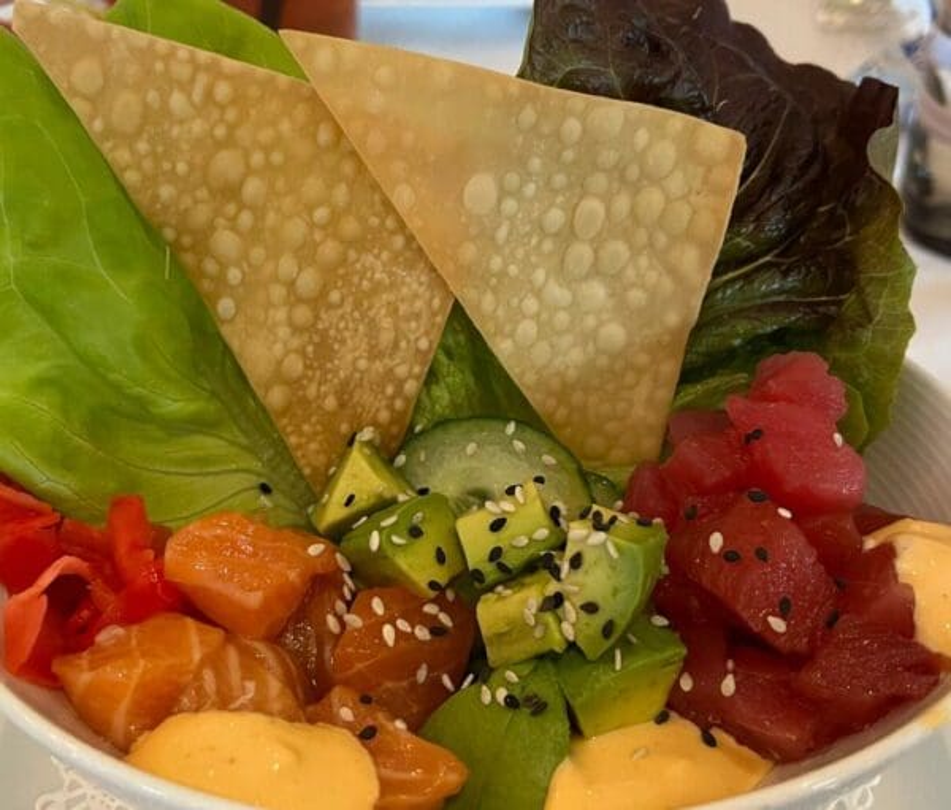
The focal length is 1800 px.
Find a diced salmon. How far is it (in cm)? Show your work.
Position in the image: (135, 674)
Edges: (76, 710), (217, 628)
Apparent size = sqrt((217 - 76)^2 + (710 - 628)^2) = 163 px
True size ≈ 2.9 cm
Depth = focal length * true size / apparent size = 1800 * 2.9 / 163 = 32.0 cm
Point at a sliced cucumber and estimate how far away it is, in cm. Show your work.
Position in the image: (493, 463)
Edges: (400, 452), (584, 476)
Apparent size = sqrt((584 - 400)^2 + (476 - 452)^2) = 186 px
True size ≈ 3.8 cm
Depth = focal length * true size / apparent size = 1800 * 3.8 / 186 = 36.8 cm
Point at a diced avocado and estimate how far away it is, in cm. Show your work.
Position in the image: (609, 574)
Edges: (588, 658), (625, 515)
Apparent size = sqrt((625 - 588)^2 + (658 - 515)^2) = 148 px
True size ≈ 2.6 cm
Depth = focal length * true size / apparent size = 1800 * 2.6 / 148 = 31.6 cm
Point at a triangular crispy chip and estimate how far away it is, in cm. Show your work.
Position in the image: (549, 225)
Edges: (298, 32), (682, 359)
Apparent size = sqrt((682 - 298)^2 + (359 - 32)^2) = 504 px
True size ≈ 10.3 cm
Depth = focal length * true size / apparent size = 1800 * 10.3 / 504 = 36.8 cm
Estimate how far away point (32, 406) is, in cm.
34.4
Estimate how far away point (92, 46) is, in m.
0.347
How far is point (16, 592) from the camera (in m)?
0.330
